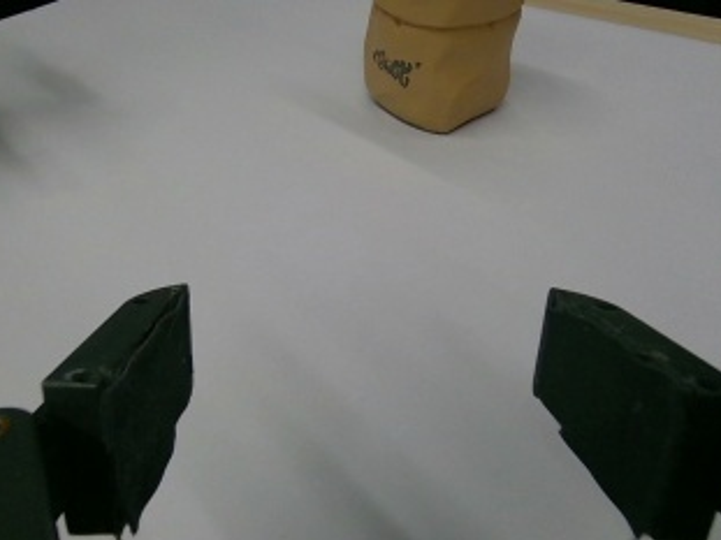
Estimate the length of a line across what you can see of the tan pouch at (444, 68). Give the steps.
Real size ≈ 7.9 cm
Opposite edges: (365, 68), (508, 68)
Apparent size = 508 - 365 = 143 px
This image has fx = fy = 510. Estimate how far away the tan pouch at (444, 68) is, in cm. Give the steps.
Depth = focal length · real size / apparent size = 510 · 7.9 / 143 = 28.2 cm
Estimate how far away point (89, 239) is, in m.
0.256
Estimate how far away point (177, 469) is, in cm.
16.8
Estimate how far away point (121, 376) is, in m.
0.068
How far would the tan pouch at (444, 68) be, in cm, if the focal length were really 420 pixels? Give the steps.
Depth = focal length · real size / apparent size = 420 · 7.9 / 143 = 23.2 cm
